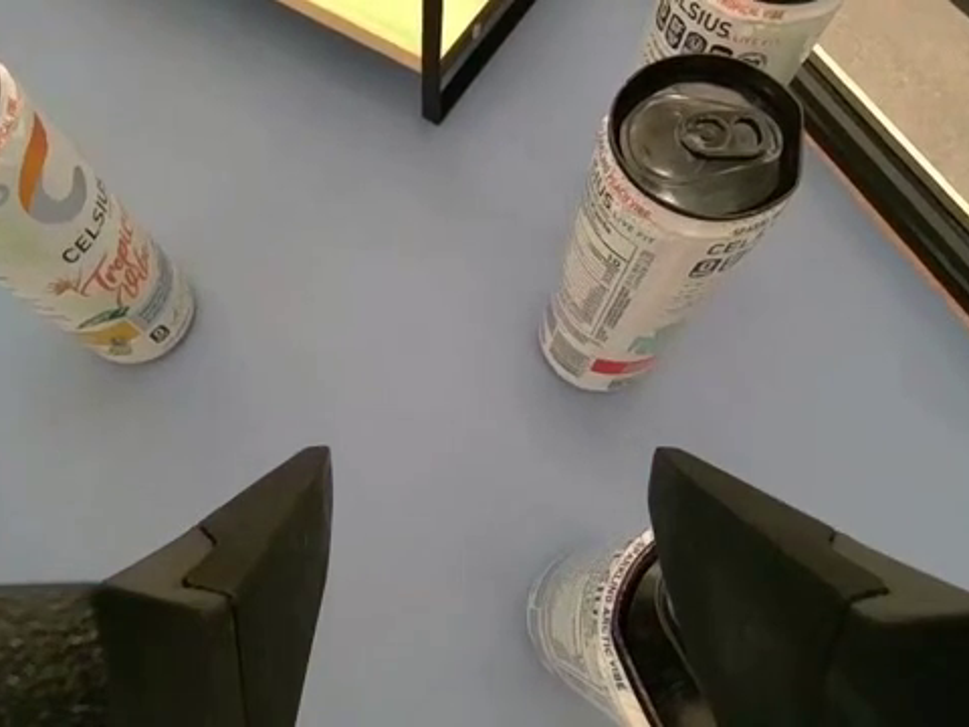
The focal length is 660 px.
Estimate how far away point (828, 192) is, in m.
0.350
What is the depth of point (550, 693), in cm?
27.2
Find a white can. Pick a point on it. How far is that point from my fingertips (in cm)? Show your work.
Where the fingertips would meet: at (500, 475), depth ~ 10.9 cm
White can: at (760, 31), depth ~ 20.1 cm
Ahead = object depth - fingertip depth = 20.1 - 10.9 = 9.2 cm
Right of the fingertips ~ 8.9 cm
Down from the fingertips ~ -12.1 cm
Straight-line distance = sqrt(ahead**2 + right**2 + down**2) = sqrt(9.2**2 + 8.9**2 + (-12.1)**2) = 17.6 cm
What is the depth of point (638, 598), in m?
0.142
